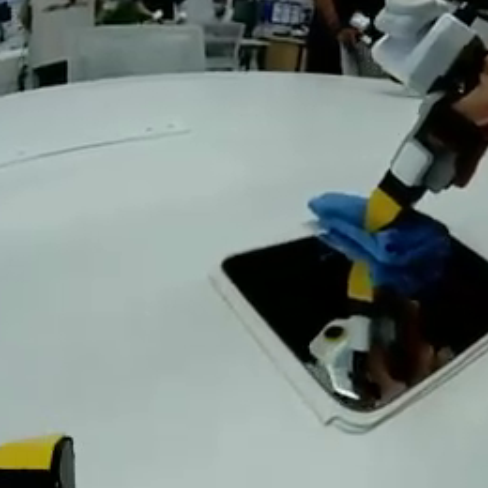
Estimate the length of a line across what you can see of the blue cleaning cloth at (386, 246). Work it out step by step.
Real size ~ 11.8 cm
Edges: (320, 224), (443, 265)
Apparent size = sqrt((443 - 320)**2 + (265 - 224)**2) = 130 px
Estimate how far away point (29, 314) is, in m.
0.232
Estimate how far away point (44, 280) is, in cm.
26.3
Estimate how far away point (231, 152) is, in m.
0.525
